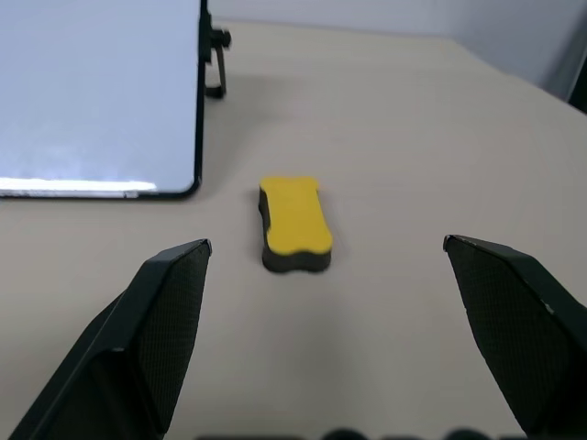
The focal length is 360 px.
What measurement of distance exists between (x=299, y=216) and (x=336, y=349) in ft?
0.27

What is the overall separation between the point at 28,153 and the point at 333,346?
0.23 m

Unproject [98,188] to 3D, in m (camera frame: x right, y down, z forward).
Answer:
(-0.126, -0.020, 0.239)

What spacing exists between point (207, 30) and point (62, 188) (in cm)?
14.7

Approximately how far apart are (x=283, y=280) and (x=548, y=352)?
149mm

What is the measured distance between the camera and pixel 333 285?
20.6 cm

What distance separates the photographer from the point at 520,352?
0.07 meters

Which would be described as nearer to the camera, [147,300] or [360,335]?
[147,300]

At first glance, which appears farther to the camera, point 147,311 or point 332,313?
point 332,313

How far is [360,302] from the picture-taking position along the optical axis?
199 millimetres

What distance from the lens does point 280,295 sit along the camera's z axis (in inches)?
7.71

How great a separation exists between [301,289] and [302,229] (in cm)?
3.4

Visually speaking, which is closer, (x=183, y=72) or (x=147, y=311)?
(x=147, y=311)

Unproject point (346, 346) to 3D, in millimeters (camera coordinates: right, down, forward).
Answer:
(28, 61, 174)

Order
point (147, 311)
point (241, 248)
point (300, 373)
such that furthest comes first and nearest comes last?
point (241, 248) → point (300, 373) → point (147, 311)

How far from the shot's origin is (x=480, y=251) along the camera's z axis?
0.09 meters

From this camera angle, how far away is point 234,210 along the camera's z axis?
0.806ft

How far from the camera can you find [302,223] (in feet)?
0.71

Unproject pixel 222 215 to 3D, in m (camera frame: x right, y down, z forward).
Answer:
(-0.044, -0.002, 0.241)

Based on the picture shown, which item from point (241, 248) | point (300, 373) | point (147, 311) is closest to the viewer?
point (147, 311)

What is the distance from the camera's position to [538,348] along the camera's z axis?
0.218ft

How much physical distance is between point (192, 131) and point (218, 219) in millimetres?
65

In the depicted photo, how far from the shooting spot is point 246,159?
29.1 cm
